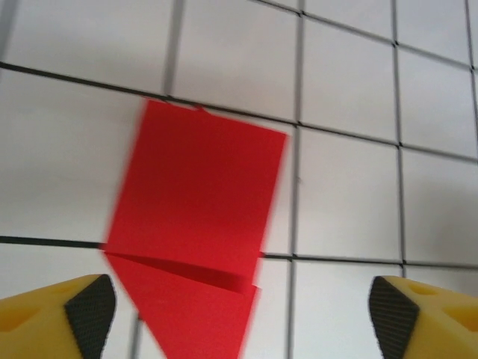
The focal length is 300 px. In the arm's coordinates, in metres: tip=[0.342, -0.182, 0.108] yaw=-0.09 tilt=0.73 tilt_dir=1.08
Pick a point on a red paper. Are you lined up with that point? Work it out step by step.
Red paper: at (181, 248)
Where the gripper would land if lowered vertically: (191, 265)
Gap right in the picture ≈ -0.006 m
Gap up in the picture ≈ 0.010 m
Picture right, in the arm's axes = (cos(yaw), sin(yaw)) = (cos(-0.09), sin(-0.09)) = (0.996, -0.090)
Picture up, in the arm's axes = (-sin(yaw), cos(yaw)) = (0.090, 0.996)
Move = gap right × picture right + gap up × picture up = -0.006 × (0.996, -0.090) + 0.010 × (0.090, 0.996) = (-0.005, 0.011) m
New position = tip + move = (0.342, -0.182) + (-0.005, 0.011) = (0.337, -0.171) m
Distance to move = √((-0.005)² + 0.011²) = 0.012 m
Lined up (within 0.02 m)? 0.012 < 0.02, so yes
